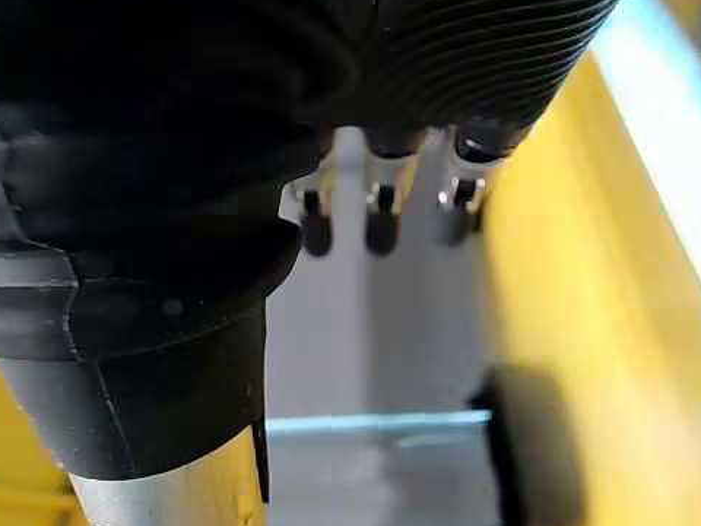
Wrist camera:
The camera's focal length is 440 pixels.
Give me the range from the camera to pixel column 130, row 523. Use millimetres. 91 mm, roughly.
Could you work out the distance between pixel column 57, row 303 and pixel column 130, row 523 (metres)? Straight line: 0.06 m.
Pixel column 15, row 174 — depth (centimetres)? 5 cm, roughly.
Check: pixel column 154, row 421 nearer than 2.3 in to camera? no
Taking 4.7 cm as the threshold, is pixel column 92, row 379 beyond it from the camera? yes
